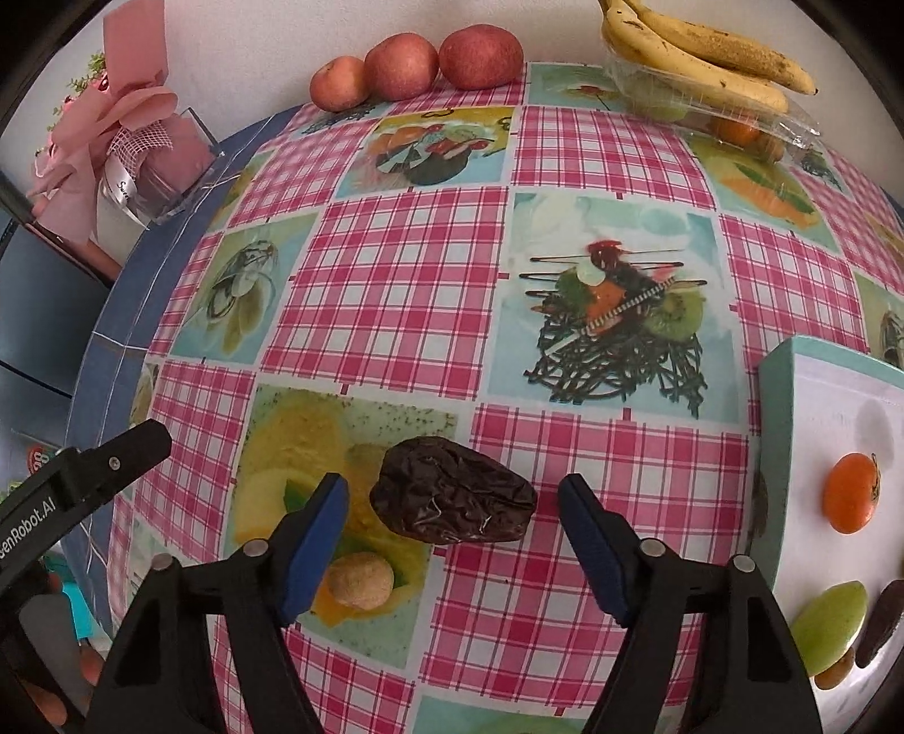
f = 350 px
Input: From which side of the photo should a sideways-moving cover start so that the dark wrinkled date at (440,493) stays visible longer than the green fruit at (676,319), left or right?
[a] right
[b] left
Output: [a]
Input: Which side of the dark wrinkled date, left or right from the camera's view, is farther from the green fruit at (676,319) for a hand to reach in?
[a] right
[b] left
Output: [b]
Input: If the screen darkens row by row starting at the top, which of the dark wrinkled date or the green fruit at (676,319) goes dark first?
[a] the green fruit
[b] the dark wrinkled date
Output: [a]
